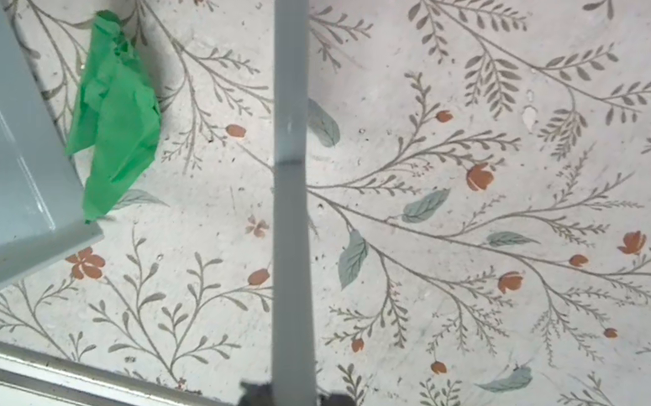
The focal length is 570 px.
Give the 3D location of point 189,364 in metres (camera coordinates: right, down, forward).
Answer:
(-0.069, 0.073, 0.294)

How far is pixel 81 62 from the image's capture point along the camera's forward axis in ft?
0.701

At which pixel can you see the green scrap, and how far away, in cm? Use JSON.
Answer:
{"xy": [114, 115], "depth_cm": 21.2}

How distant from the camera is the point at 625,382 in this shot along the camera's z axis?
12.36 inches

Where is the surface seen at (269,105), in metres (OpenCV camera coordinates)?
(-0.023, -0.039, 0.227)

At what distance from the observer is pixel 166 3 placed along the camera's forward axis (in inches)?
8.04

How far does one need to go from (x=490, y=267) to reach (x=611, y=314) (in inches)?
2.66

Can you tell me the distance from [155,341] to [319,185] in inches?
4.45

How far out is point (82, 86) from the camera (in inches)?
8.15

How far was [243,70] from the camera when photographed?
0.219 metres

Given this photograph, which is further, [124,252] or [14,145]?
[124,252]

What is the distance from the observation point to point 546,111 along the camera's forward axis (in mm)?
236

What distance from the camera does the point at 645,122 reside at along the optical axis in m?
0.241

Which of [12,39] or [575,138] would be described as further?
[575,138]

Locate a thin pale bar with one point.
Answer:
(291, 54)

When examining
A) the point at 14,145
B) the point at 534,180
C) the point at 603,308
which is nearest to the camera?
the point at 14,145

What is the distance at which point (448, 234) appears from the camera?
0.264 meters

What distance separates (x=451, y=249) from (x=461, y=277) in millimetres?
16

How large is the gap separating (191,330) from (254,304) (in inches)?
1.36
